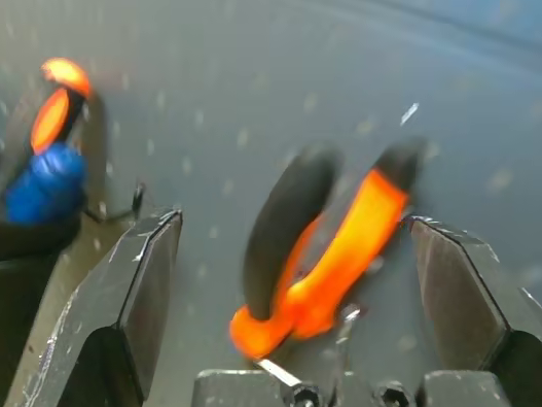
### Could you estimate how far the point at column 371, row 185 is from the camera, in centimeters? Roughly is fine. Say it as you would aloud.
fifteen centimetres

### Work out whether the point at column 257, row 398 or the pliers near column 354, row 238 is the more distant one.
the pliers near column 354, row 238

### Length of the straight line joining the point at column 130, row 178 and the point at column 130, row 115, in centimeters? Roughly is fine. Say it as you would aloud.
three centimetres

